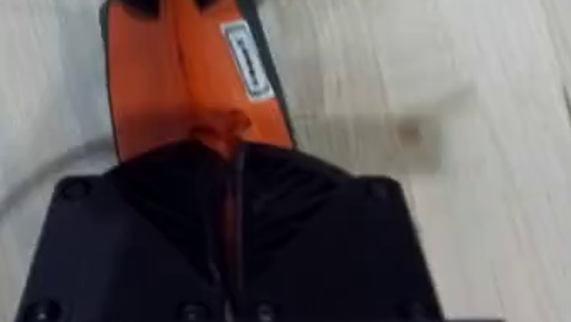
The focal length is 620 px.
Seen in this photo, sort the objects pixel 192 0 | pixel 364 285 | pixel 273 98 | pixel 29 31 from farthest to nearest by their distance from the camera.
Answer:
pixel 29 31, pixel 273 98, pixel 192 0, pixel 364 285

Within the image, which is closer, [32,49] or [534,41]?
[32,49]

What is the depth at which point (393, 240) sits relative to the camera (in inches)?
5.76

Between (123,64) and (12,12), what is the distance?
0.094 m

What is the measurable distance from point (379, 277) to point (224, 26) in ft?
0.515

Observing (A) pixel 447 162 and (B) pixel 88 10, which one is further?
(A) pixel 447 162

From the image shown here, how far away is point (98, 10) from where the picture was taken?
1.005 ft

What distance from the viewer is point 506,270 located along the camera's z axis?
1.130 ft

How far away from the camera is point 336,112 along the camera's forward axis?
1.069 feet

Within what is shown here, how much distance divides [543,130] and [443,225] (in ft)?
0.236

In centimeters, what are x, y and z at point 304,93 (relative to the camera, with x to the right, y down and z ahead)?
(0.9, -3.5, 32.3)

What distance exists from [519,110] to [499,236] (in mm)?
67

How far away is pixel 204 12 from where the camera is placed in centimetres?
23.8

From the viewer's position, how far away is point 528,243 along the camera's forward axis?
1.129 feet

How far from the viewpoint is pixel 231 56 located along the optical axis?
25.8cm

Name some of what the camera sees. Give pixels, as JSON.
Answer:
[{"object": "bag", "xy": [157, 80]}]

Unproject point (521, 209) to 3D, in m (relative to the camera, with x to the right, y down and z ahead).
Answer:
(0.122, 0.025, 0.342)

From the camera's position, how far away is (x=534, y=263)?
346 millimetres
